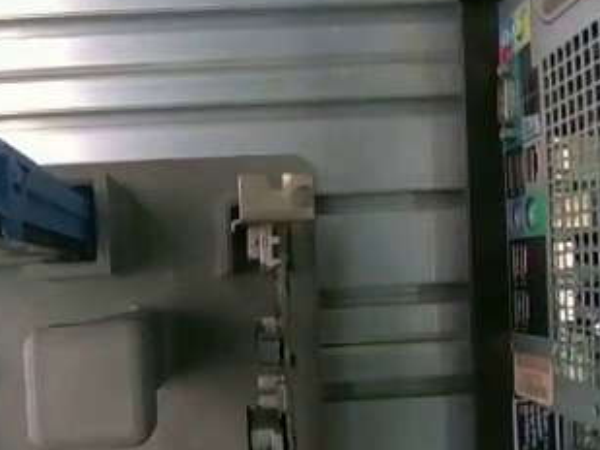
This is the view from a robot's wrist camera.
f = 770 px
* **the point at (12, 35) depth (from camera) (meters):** 0.32
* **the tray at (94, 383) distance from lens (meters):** 0.17
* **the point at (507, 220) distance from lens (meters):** 0.31
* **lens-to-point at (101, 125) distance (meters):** 0.32
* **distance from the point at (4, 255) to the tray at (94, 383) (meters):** 0.08
